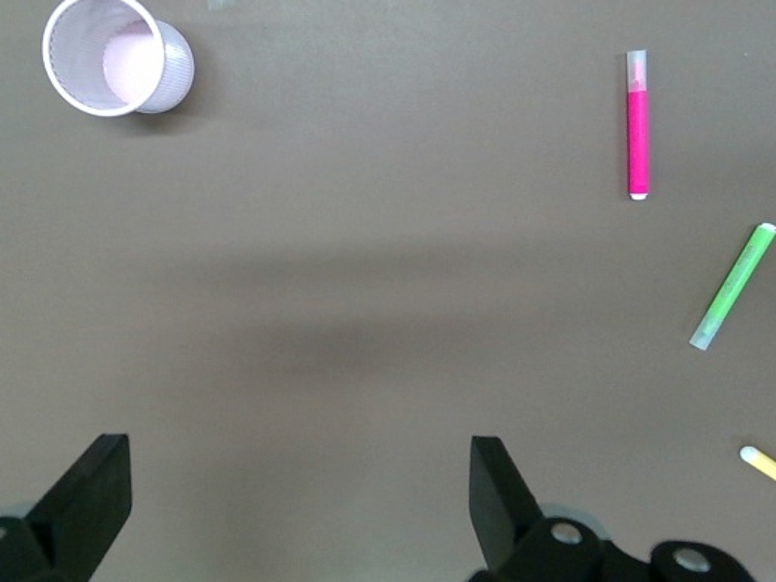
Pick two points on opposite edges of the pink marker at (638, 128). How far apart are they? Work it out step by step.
Actual size ≈ 13.2 cm
Edges: (638, 51), (638, 200)
Size in pixels = 200 − 51 = 149 px
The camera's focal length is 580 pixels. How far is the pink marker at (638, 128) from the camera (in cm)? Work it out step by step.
Depth = focal length × actual size ÷ size in pixels = 580 × 13.2 ÷ 149 = 51.4 cm
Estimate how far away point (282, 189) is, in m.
0.535
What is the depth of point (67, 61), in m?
0.450
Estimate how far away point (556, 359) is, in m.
0.561
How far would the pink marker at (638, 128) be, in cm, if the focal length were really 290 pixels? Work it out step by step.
Depth = focal length × actual size ÷ size in pixels = 290 × 13.2 ÷ 149 = 25.7 cm
